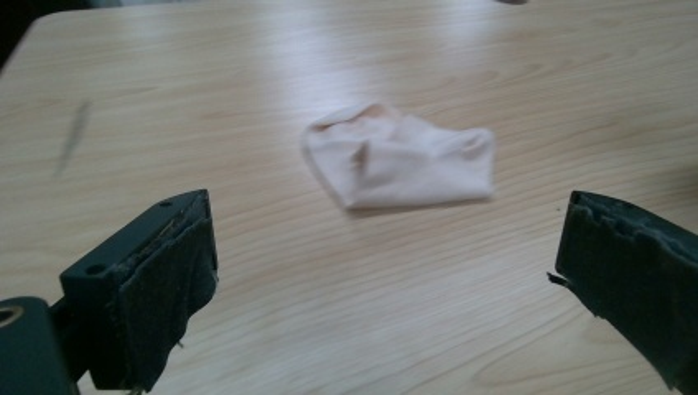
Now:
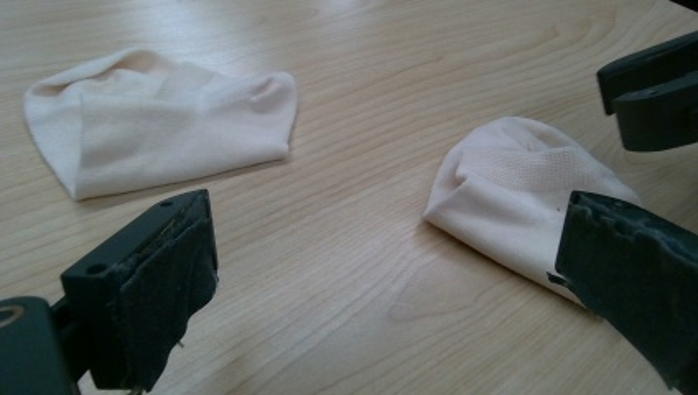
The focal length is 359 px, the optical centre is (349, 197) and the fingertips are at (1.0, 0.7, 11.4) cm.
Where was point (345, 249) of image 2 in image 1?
[542, 278]
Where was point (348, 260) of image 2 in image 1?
[544, 287]
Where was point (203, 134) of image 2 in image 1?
[433, 173]
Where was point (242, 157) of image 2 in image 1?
[459, 193]
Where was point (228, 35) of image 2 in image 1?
[425, 91]
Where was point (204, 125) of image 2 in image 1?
[434, 167]
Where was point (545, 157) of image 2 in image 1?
out of view
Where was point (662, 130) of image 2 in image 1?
out of view
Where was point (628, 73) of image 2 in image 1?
out of view
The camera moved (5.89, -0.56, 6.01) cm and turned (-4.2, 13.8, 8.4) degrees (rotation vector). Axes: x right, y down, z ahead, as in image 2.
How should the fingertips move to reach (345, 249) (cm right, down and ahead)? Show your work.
In image 1: (542, 278)
Lens distortion: small
Without the rotation = (542, 278) rotated by (4.2, -13.8, -8.4) degrees = (447, 225)
Disparity in x = 447 − 345 = 102 px
Pixels from centre = 447 − 349 = 98 px
Depth = (focal length × move right − pixels from centre × move ahead) / disparity = (359 × 5.89 − 98 × 6.01) / 102 = (2114.51 − 588.98) / 102 = 1525.53 / 102 = 15.0 cm
Right of the camera = (x − centre x) × depth / focal length = (345 − 349) × 15.0 / 359 = -0.2 cm
Down from the camera = (y − centre y) × depth / focal length = (249 − 197) × 15.0 / 359 = 2.2 cm
Offset = (right, down, depth) − fingertips = (-0.2, 2.2, 15.0) − (1.0, 0.7, 11.4) = (-1.2, 1.5, 3.6) cm
Would closing now pinch that exact spot? no
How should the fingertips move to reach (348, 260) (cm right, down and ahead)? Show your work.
In image 1: (544, 287)
Lens distortion: small
Without the rotation = (544, 287) rotated by (4.2, -13.8, -8.4) degrees = (450, 232)
Disparity in x = 450 − 348 = 102 px
Pixels from centre = 450 − 349 = 101 px
Depth = (focal length × move right − pixels from centre × move ahead) / disparity = (359 × 5.89 − 101 × 6.01) / 102 = (2114.51 − 607.01) / 102 = 1507.5 / 102 = 14.8 cm
Right of the camera = (x − centre x) × depth / focal length = (348 − 349) × 14.8 / 359 = 0.0 cm
Down from the camera = (y − centre y) × depth / focal length = (260 − 197) × 14.8 / 359 = 2.6 cm
Offset = (right, down, depth) − fingertips = (0.0, 2.6, 14.8) − (1.0, 0.7, 11.4) = (-1.0, 1.9, 3.4) cm
Would closing now pinch that exact spot? no
